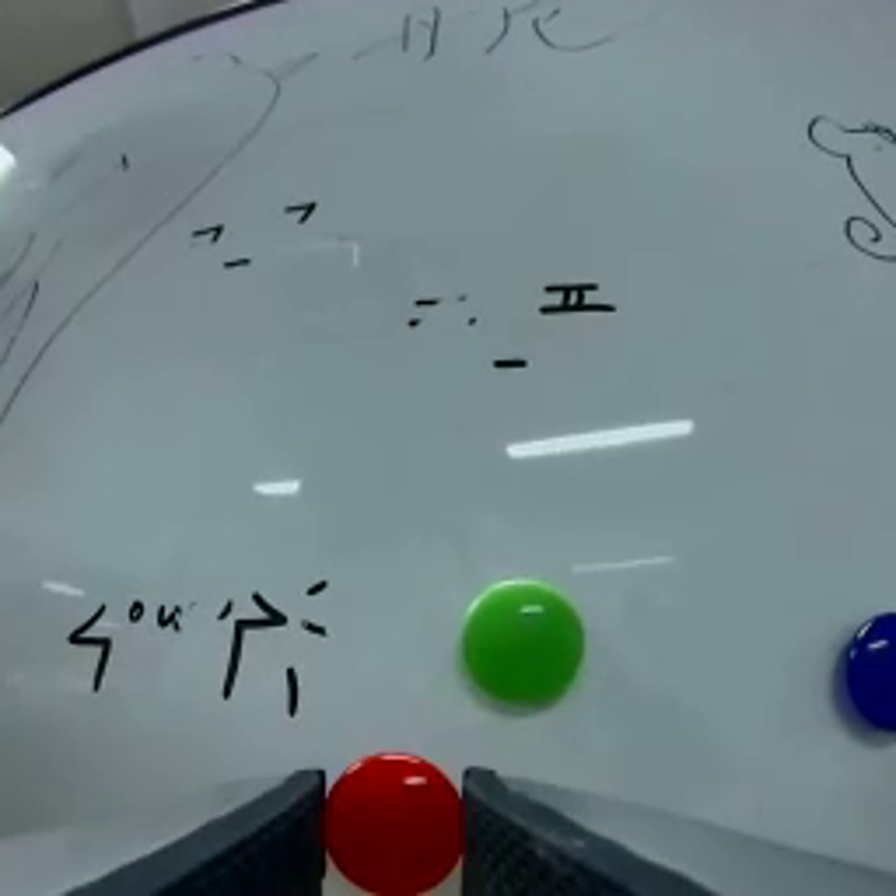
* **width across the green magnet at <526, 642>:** 29 mm
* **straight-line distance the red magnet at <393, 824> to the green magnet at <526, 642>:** 51 mm
